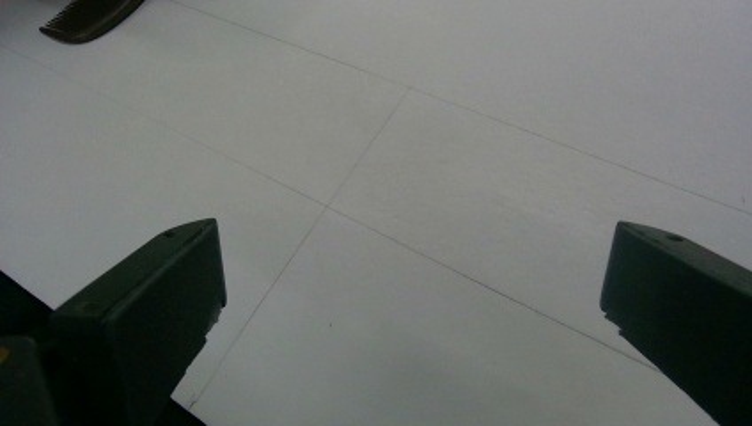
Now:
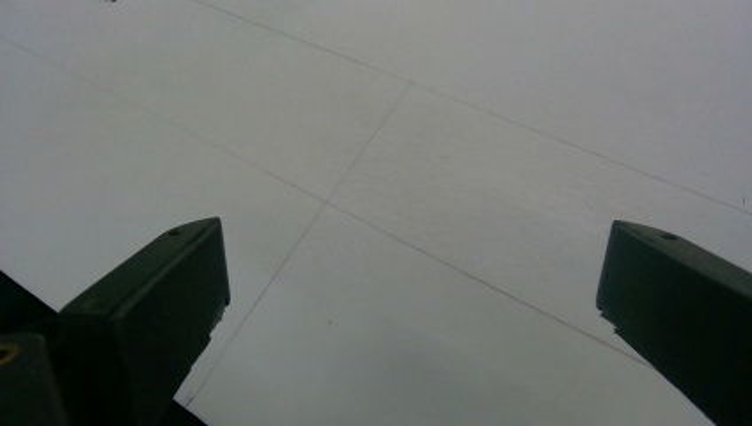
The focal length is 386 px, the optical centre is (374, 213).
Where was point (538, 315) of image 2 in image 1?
[538, 316]
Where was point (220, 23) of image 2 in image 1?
[222, 31]
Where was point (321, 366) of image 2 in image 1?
[323, 369]
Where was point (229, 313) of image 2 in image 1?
[227, 315]
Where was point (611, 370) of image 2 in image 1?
[611, 371]
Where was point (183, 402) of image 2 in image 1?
[186, 404]
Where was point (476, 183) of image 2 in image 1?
[475, 186]
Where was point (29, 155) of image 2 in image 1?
[34, 162]
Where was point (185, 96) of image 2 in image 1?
[187, 103]
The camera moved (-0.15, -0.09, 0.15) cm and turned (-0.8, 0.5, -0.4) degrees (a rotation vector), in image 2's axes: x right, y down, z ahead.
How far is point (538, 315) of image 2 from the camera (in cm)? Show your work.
Same point in image 1: (538, 316)
Lens distortion: small
Corrected for the turn = (538, 316) rotated by (0.8, -0.5, 0.4) degrees = (533, 311)
Disparity in x = 533 - 538 = -5 px, too small to triangulate
Estimated depth: about 17.0 cm
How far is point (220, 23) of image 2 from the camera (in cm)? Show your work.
Same point in image 1: (222, 31)
Lens distortion: small
Corrected for the turn = (222, 31) rotated by (0.8, -0.5, 0.4) degrees = (218, 23)
Disparity in x = 218 - 220 = -2 px, too small to triangulate
Estimated depth: about 26.4 cm
